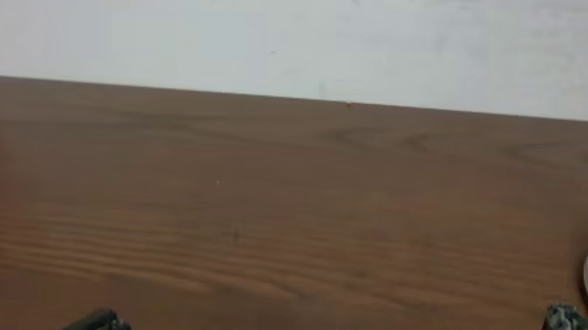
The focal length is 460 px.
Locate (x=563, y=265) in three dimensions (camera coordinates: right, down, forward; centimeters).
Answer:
(21.3, 7.9, 34.4)

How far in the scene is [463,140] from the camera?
528mm

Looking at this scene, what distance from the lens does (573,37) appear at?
0.533 m

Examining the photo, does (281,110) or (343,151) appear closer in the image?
(343,151)

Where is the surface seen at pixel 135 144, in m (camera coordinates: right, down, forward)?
(-0.167, -0.022, 0.514)

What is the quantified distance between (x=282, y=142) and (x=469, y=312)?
280 millimetres

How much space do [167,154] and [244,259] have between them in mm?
187

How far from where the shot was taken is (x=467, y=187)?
0.441 m

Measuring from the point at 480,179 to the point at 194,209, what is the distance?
27.8cm

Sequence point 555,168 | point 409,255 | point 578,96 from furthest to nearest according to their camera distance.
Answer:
point 578,96
point 555,168
point 409,255

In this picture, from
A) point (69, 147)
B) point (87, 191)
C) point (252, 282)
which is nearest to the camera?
point (252, 282)

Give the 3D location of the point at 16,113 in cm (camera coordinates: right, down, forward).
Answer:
(-32.5, -6.1, 57.7)

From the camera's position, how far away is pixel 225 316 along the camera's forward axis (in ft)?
1.014

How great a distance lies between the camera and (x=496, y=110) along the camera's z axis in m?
0.593

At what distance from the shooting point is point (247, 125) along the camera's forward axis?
0.554m

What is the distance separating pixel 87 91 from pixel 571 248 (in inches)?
23.36

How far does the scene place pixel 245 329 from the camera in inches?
11.82

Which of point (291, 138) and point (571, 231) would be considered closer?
point (571, 231)

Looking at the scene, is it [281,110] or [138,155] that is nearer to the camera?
[138,155]

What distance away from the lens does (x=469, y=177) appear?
45.7 cm

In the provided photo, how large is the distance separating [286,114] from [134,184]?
210 millimetres

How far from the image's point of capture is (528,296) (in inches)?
12.48

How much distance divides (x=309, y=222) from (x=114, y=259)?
154 millimetres
